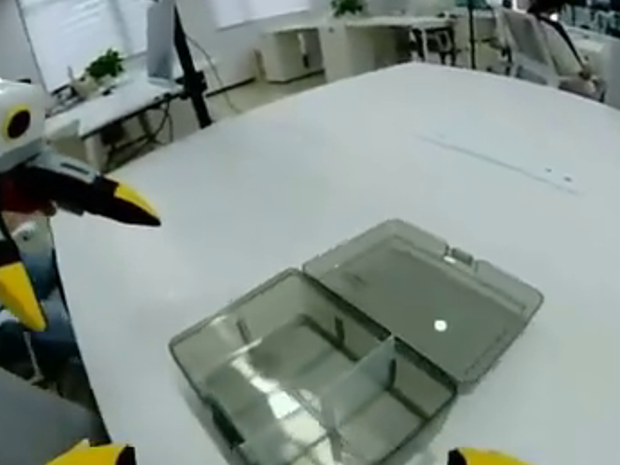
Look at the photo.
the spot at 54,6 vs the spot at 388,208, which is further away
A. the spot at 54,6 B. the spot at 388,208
A
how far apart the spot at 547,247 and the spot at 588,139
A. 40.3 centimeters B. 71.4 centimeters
A
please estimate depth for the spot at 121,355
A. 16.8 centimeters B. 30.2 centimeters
B
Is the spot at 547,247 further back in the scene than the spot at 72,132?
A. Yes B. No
B
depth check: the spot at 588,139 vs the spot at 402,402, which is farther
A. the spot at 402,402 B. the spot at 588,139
B
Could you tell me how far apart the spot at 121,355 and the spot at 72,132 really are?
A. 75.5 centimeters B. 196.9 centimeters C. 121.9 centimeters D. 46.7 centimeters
B
